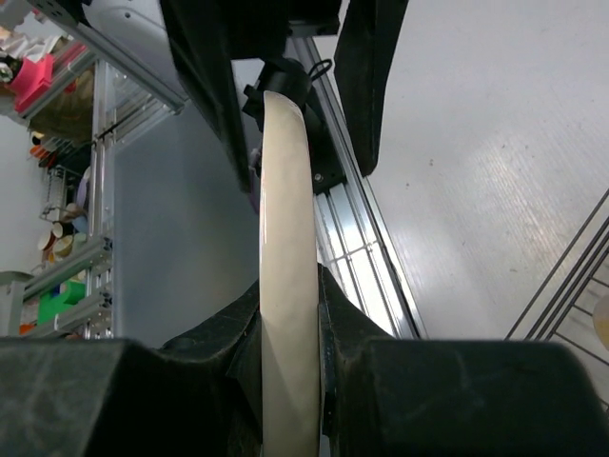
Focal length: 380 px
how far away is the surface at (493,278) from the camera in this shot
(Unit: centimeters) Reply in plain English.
The z-distance from the camera to the surface at (493,278) is 39.9 cm.
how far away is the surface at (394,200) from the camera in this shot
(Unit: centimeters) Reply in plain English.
The z-distance from the camera to the surface at (394,200) is 48.5 cm.
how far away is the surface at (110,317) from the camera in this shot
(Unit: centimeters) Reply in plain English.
The z-distance from the camera to the surface at (110,317) is 67.6 cm.
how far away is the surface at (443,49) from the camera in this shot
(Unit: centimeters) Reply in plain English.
The z-distance from the camera to the surface at (443,49) is 52.3 cm.
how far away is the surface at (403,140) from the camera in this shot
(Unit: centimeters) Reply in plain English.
The z-distance from the camera to the surface at (403,140) is 50.8 cm.
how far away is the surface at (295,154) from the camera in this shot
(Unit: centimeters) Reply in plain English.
The z-distance from the camera to the surface at (295,154) is 11.5 cm.
